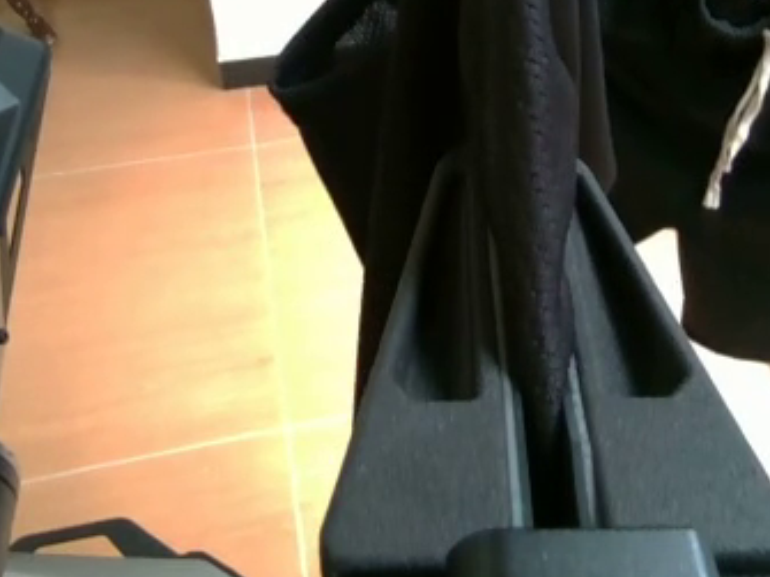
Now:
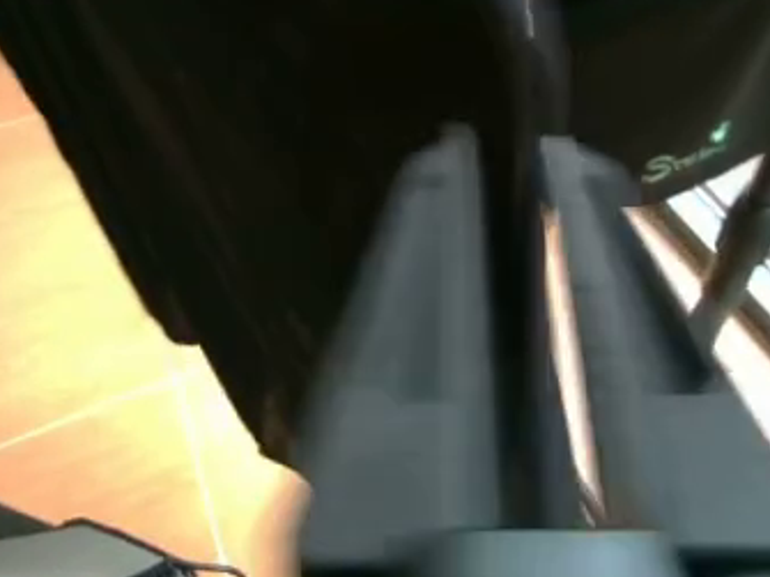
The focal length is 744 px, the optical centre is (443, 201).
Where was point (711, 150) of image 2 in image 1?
out of view
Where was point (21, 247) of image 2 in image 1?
[167, 276]
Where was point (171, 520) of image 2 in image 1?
[268, 564]
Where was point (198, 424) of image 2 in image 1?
[302, 477]
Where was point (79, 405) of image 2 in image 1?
[197, 437]
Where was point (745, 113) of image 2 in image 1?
out of view
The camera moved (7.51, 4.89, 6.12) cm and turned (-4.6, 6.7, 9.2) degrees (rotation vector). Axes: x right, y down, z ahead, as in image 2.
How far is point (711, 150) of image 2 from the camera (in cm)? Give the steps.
In image 1: out of view, so can't triangulate
Depth ≈ 65.9 cm
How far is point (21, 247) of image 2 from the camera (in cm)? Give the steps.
In image 1: (167, 276)
Lens distortion: small
Corrected for the turn = (167, 276) rotated by (4.6, -6.7, -9.2) degrees = (78, 271)
Shift in x = 78 − 21 = 57 px
Pixels from centre = 78 − 443 = -365 px
Depth = (focal length × move right − pixels from centre × move ahead) ÷ shift = (744 × 7.51 − (-365) × 6.12) ÷ 57 = (5587.44 − (-2233.8)) ÷ 57 = 7821.24 ÷ 57 = 137.2 cm
